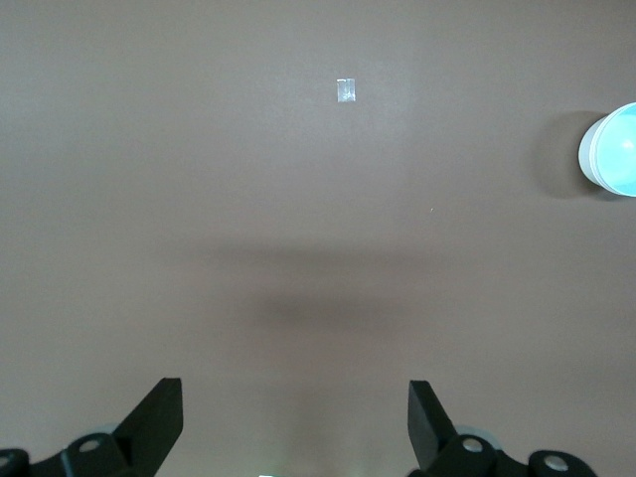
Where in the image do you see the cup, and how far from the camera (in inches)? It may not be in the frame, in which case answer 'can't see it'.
594,159, 19.9 inches
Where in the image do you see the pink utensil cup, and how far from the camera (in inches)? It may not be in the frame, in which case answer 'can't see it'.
can't see it
